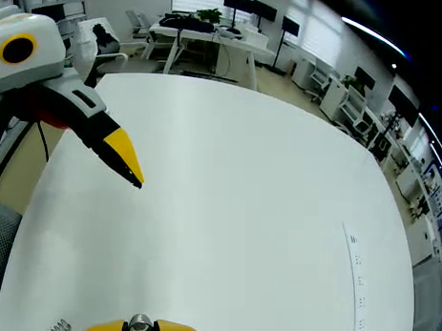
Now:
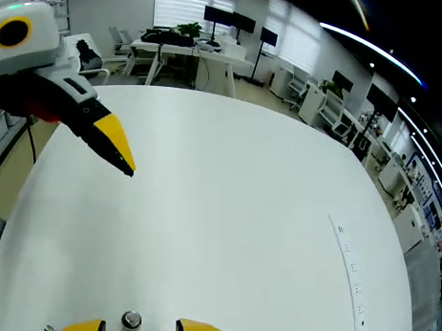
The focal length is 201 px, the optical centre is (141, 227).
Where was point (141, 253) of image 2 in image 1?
[151, 255]
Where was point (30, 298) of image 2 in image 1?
[44, 293]
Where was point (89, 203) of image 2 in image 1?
[103, 202]
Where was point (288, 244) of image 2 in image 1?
[296, 253]
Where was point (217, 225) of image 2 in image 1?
[227, 230]
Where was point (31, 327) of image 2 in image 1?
[46, 320]
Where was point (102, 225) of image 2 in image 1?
[115, 225]
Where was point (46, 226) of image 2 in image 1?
[61, 224]
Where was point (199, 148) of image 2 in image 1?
[216, 146]
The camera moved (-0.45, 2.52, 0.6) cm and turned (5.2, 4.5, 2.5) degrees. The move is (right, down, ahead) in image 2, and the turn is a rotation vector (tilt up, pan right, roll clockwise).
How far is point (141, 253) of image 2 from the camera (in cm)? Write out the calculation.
Same point in image 1: (151, 255)
Lens distortion: small
With the camera's turn undone = (151, 255) rotated by (-5.2, -4.5, -2.5) degrees = (137, 274)
Shift in y = 274 - 253 = 21 px
Pixels from centre = 274 - 227 = 47 px
Depth = (focal length × move down - pixels from centre × move ahead) / shift = (201 × 2.52 - 47 × 0.6) / 21 = (506.52 - 28.2) / 21 = 478.32 / 21 = 22.8 cm
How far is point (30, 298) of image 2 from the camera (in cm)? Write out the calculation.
Same point in image 1: (44, 293)
Lens distortion: too large to triangulate
Depth by eye ≈ 19.6 cm
